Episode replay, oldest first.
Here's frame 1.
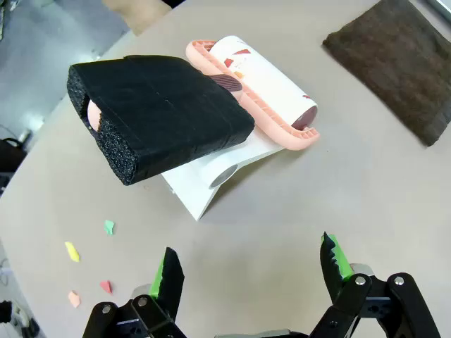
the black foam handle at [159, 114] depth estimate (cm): 11.1
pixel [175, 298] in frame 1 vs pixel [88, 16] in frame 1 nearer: pixel [175, 298] in frame 1
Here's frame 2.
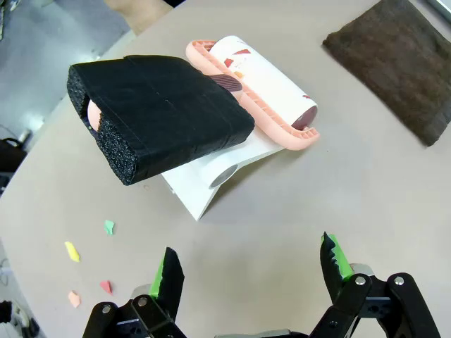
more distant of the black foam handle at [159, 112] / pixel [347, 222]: pixel [347, 222]
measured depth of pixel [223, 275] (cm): 23.9
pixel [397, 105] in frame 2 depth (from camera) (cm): 22.0
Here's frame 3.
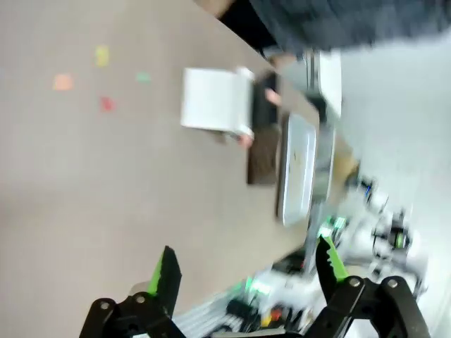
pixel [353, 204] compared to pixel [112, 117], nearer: pixel [112, 117]
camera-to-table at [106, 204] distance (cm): 30.1
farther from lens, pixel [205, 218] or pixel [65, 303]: pixel [205, 218]
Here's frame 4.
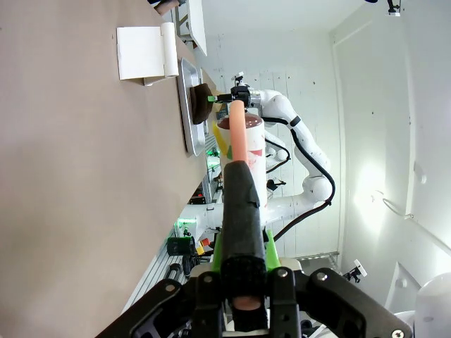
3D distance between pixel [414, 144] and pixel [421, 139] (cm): 12.4
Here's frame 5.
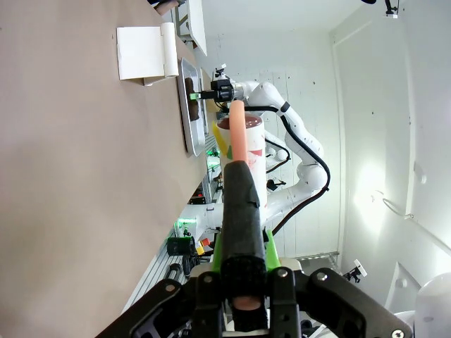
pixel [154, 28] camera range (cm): 40.7
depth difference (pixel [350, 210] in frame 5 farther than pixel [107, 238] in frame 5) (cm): 376.2
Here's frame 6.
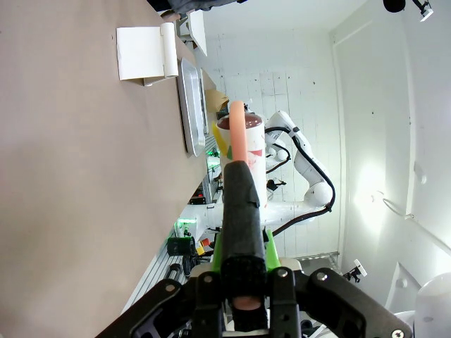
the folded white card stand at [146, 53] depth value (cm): 41.0
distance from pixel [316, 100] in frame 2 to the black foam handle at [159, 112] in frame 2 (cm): 18.5
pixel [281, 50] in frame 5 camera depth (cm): 408.7
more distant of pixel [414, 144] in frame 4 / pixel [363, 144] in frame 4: pixel [363, 144] in frame 4
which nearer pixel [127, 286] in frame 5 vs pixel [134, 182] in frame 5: pixel [127, 286] in frame 5
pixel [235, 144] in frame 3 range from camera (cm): 53.8
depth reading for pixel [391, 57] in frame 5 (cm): 215.1
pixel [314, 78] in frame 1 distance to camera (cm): 24.5
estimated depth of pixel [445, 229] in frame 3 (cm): 300.7
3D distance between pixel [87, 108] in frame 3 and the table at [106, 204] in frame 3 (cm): 12.3
